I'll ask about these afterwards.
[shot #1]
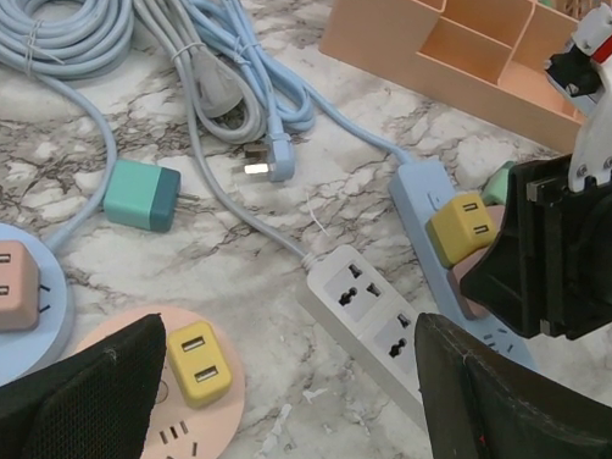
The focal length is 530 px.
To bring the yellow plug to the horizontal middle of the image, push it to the right.
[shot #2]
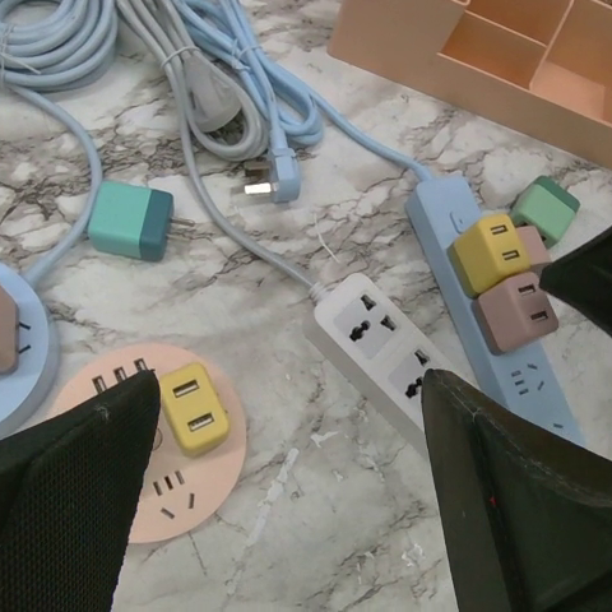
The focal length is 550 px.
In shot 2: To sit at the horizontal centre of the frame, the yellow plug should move right.
